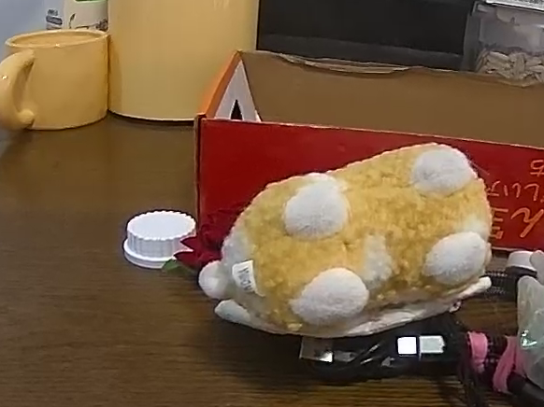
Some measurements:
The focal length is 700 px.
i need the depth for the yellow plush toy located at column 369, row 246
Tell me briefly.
It's 23.9 centimeters away.
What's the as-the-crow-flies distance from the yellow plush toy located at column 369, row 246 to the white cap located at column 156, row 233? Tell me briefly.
Straight line: 15.7 centimeters.
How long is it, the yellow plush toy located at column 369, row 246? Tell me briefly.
It's 11.1 centimeters long.
